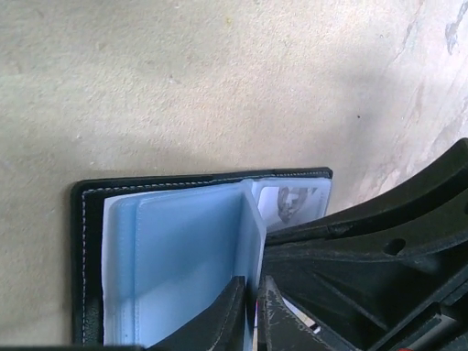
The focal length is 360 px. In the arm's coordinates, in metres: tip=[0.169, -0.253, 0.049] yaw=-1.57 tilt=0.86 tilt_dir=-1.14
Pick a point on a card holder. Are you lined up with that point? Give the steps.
Card holder: at (78, 266)
Where the gripper would land if lowered straight down: (210, 256)
Error right in the picture ~ -0.052 m
Error up in the picture ~ 0.018 m (measured in the arm's xy plane; from this camera angle, the point appears below the landing spot)
Picture right, in the arm's axes = (cos(yaw), sin(yaw)) = (cos(-1.57), sin(-1.57)) = (0.001, -1.000)
Picture up, in the arm's axes = (-sin(yaw), cos(yaw)) = (1.000, 0.001)
Move = error right * picture right + error up * picture up = -0.052 * (0.001, -1.000) + 0.018 * (1.000, 0.001) = (0.018, 0.052) m
Target = tip + move = (0.169, -0.253) + (0.018, 0.052) = (0.187, -0.201) m
Length of the move = sqrt(0.018**2 + 0.052**2) = 0.055 m
Lined up (within 0.02 m)? 0.055 >= 0.02, so no
